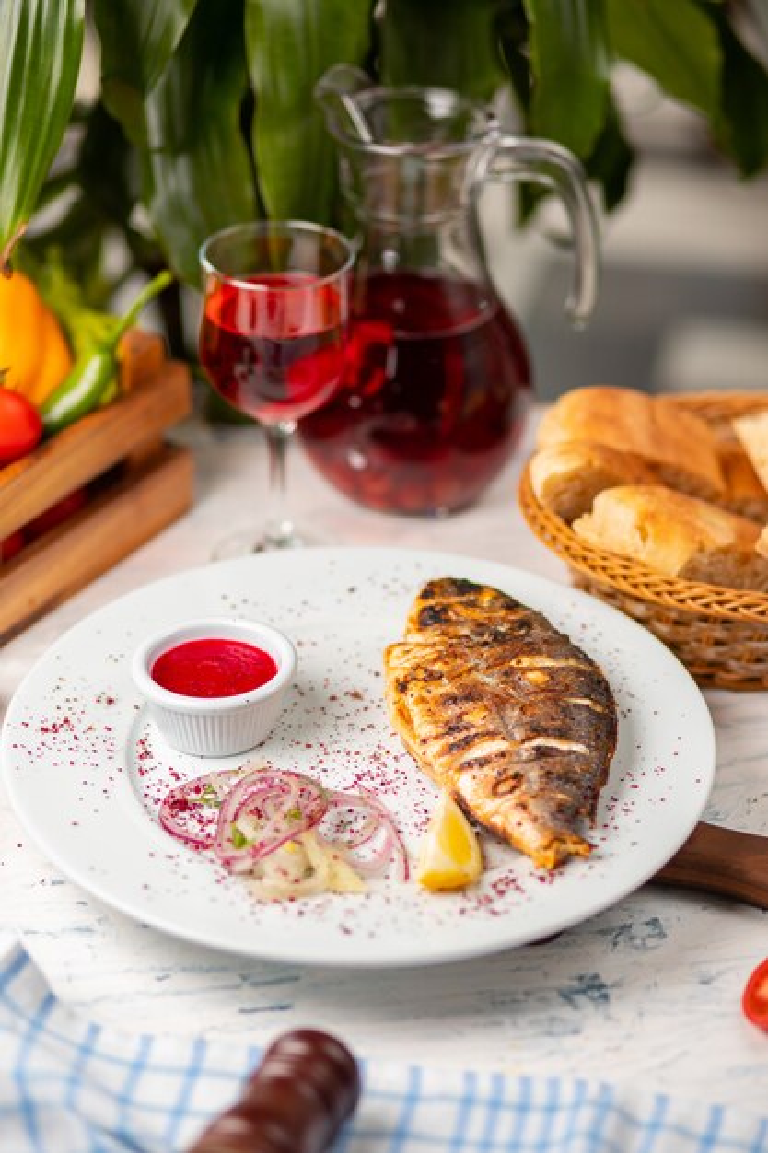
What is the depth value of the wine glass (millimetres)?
1191
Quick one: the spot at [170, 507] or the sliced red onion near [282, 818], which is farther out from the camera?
spot at [170, 507]
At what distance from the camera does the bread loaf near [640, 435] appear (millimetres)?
1224
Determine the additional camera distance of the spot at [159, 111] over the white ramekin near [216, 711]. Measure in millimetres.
230
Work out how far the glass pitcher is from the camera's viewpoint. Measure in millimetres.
1270
